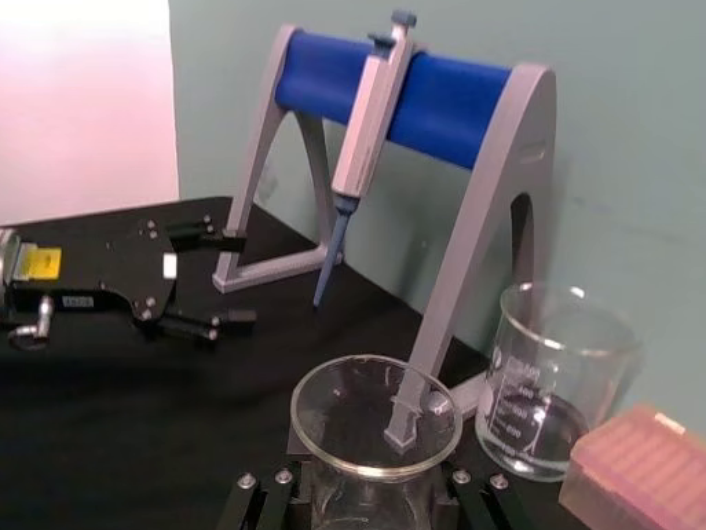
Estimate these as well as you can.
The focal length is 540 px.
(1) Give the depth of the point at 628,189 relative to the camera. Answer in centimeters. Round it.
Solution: 39 cm
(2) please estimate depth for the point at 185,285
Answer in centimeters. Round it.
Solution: 59 cm
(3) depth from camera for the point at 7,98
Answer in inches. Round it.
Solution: 35 in
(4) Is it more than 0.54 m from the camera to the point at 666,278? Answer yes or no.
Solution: No
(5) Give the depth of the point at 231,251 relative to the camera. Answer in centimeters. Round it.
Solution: 41 cm
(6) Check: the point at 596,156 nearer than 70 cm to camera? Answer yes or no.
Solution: Yes
